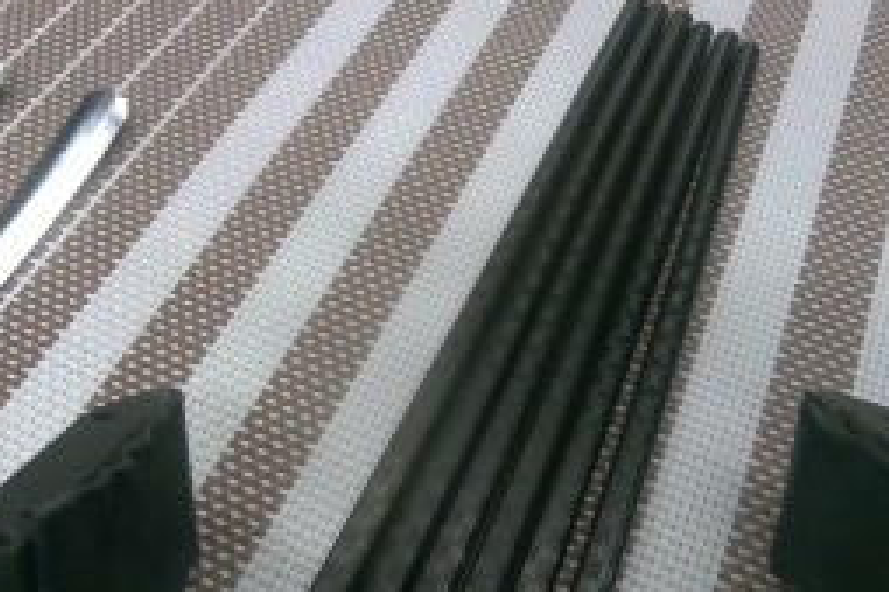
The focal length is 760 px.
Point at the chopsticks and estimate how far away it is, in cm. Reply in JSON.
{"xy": [551, 432], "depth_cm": 10.6}
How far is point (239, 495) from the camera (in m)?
0.106
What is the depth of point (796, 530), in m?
0.083
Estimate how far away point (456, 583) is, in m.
0.097
